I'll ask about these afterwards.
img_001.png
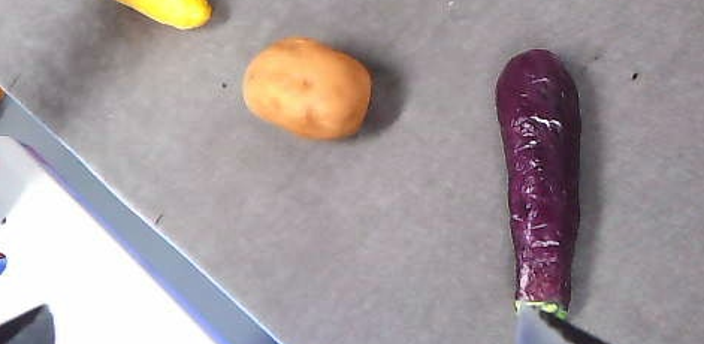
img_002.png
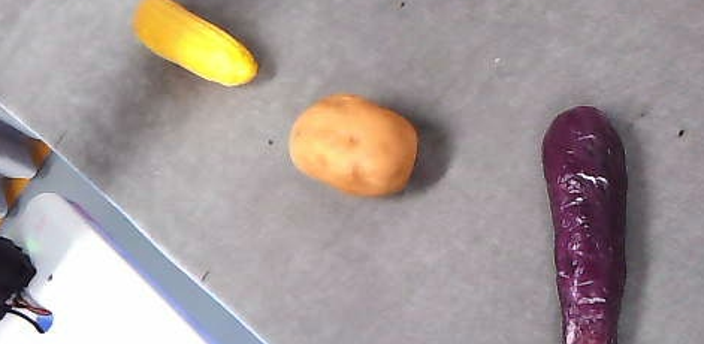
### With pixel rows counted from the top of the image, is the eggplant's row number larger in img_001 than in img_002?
no

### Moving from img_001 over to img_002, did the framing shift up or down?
up

